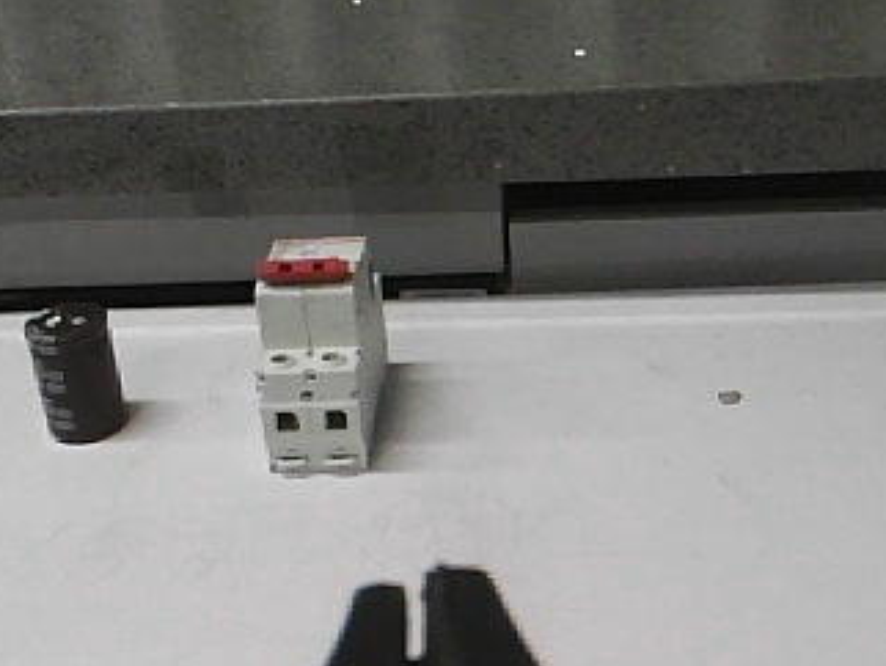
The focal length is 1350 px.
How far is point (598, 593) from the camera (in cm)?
40.8
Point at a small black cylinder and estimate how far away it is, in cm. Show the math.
Pixel: (70, 337)
Edges: (62, 307), (90, 442)
Apparent size = sqrt((90 - 62)^2 + (442 - 307)^2) = 138 px
Actual size: about 5.1 cm
Depth = focal length * actual size / apparent size = 1350 * 5.1 / 138 = 49.9 cm
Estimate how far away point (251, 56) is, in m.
0.613
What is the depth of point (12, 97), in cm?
57.6
